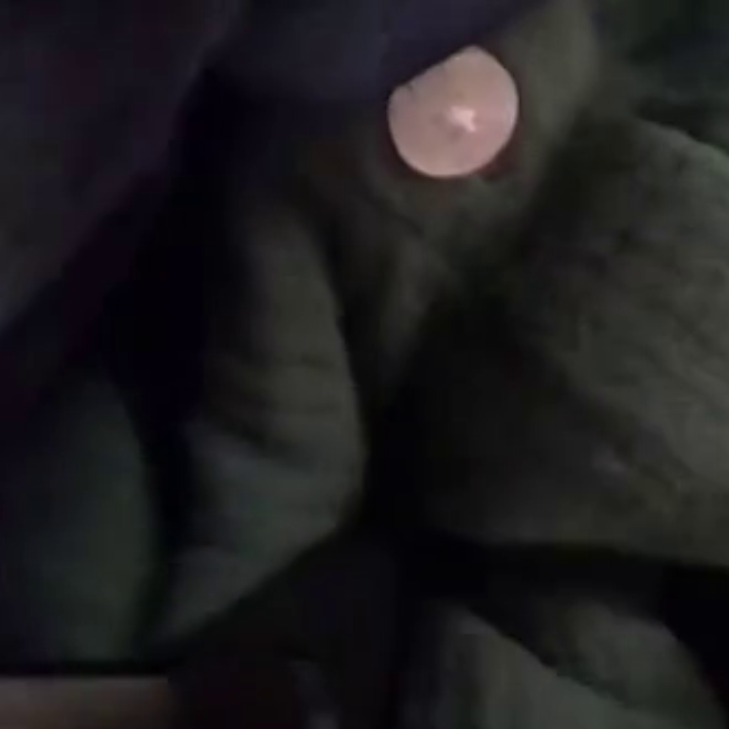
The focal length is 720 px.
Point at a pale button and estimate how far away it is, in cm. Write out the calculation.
Position in the image: (451, 109)
Edge pixels: (399, 152), (515, 84)
Span in pixels = √((515 - 399)² + (152 - 84)²) = 134 px
Physical span ≈ 1.5 cm
Distance from the camera = focal length × physical span / span in pixels = 720 × 1.5 / 134 = 8.1 cm
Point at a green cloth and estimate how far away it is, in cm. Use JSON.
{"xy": [562, 659], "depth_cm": 7.5}
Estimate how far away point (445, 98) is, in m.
0.08
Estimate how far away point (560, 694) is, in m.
0.07
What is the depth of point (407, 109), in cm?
8.0
